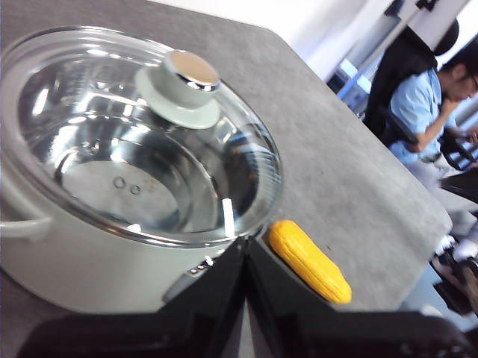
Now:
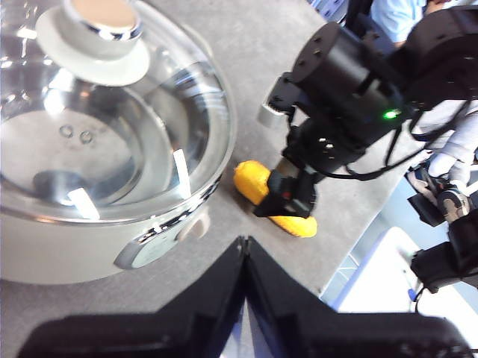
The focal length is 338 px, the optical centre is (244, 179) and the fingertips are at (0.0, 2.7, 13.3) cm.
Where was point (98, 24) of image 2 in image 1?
[188, 76]
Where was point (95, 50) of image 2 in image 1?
[180, 97]
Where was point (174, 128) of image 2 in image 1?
[221, 183]
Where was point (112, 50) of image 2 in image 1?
[194, 99]
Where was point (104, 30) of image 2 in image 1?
[192, 81]
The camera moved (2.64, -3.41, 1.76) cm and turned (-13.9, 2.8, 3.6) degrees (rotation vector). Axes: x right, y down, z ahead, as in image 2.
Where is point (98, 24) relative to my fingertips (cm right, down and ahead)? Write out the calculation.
Match in image 1: (188, 76)
Lens distortion: small
Without the rotation = (188, 76) rotated by (13.9, -2.8, -3.6) degrees = (153, -20)
Parallax in x = 153 − 98 = 55 px
Pixels from centre = 153 − 244 = -91 px
Depth = (focal length × move right − pixels from centre × move ahead) ÷ parallax = (338 × 2.64 − (-91) × 1.76) ÷ 55 = (892.32 − (-160.16)) ÷ 55 = 1052.48 ÷ 55 = 19.1 cm
Right of the camera = (x − centre x) × depth ÷ focal length = (98 − 244) × 19.1 ÷ 338 = -8.3 cm
Down from the camera = (y − centre y) × depth ÷ focal length = (24 − 179) × 19.1 ÷ 338 = -8.8 cm
Offset = (right, down, depth) − fingertips = (-8.3, -8.8, 19.1) − (0.0, 2.7, 13.3) = (-8.3, -11.5, 5.8) cm
Would closing now pinch that exact spot? no
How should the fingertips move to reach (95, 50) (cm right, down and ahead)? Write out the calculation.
Match in image 1: (180, 97)
Lens distortion: small
Without the rotation = (180, 97) rotated by (13.9, -2.8, -3.6) degrees = (147, 7)
Parallax in x = 147 − 95 = 52 px
Pixels from centre = 147 − 244 = -97 px
Depth = (focal length × move right − pixels from centre × move ahead) ÷ parallax = (338 × 2.64 − (-97) × 1.76) ÷ 52 = (892.32 − (-170.72)) ÷ 52 = 1063.04 ÷ 52 = 20.4 cm
Right of the camera = (x − centre x) × depth ÷ focal length = (95 − 244) × 20.4 ÷ 338 = -9.0 cm
Down from the camera = (y − centre y) × depth ÷ focal length = (50 − 179) × 20.4 ÷ 338 = -7.8 cm
Offset = (right, down, depth) − fingertips = (-9.0, -7.8, 20.4) − (0.0, 2.7, 13.3) = (-9.0, -10.5, 7.1) cm
Would closing now pinch that exact spot? no
